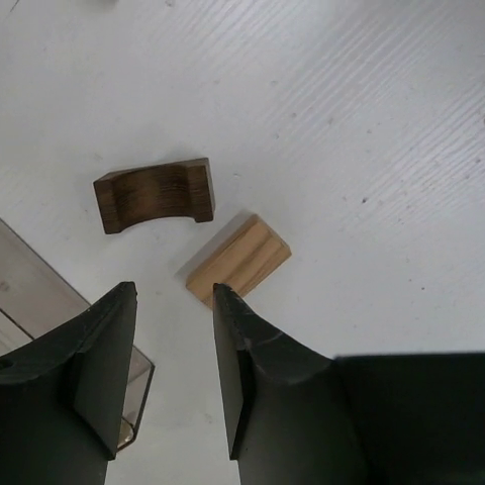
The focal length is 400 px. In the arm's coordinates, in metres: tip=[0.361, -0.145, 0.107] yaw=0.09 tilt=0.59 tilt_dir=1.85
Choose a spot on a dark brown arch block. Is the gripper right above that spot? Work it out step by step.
Dark brown arch block: at (155, 195)
Where the gripper would land: (196, 227)
Error right in the image ≈ -0.022 m
Error up in the image ≈ 0.022 m
Image right, in the arm's axes = (cos(yaw), sin(yaw)) = (cos(0.09), sin(0.09)) = (0.996, 0.090)
Image up, in the arm's axes = (-sin(yaw), cos(yaw)) = (-0.090, 0.996)
Move = error right × image right + error up × image up = -0.022 × (0.996, 0.090) + 0.022 × (-0.090, 0.996) = (-0.024, 0.020) m
Target = tip + move = (0.361, -0.145) + (-0.024, 0.020) = (0.337, -0.125) m
Distance to move = √((-0.024)² + 0.020²) = 0.031 m
Lined up (within 0.02 m)? 0.031 ≥ 0.02, so no
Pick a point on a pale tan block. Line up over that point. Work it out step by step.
Pale tan block: at (238, 258)
Where the gripper would land: (196, 227)
Error right in the image ≈ 0.025 m
Error up in the image ≈ -0.013 m
Image right, in the arm's axes = (cos(yaw), sin(yaw)) = (cos(0.09), sin(0.09)) = (0.996, 0.090)
Image up, in the arm's axes = (-sin(yaw), cos(yaw)) = (-0.090, 0.996)
Move = error right × image right + error up × image up = 0.025 × (0.996, 0.090) + (-0.013) × (-0.090, 0.996) = (0.026, -0.011) m
Target = tip + move = (0.361, -0.145) + (0.026, -0.011) = (0.387, -0.156) m
Distance to move = √(0.026² + (-0.011)²) = 0.028 m
Lined up already (within 0.02 m)? 0.028 ≥ 0.02, so no
